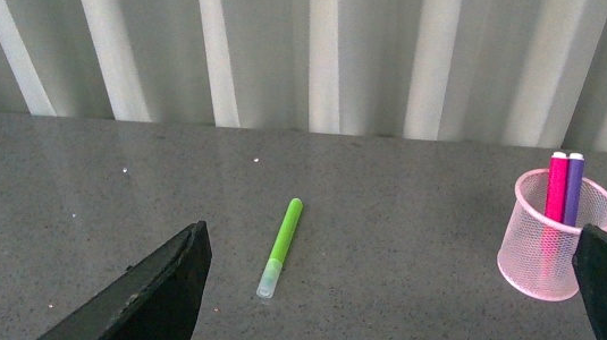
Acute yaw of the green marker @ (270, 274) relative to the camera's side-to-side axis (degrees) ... 77°
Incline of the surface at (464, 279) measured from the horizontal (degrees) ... 0°
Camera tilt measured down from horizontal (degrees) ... 34°
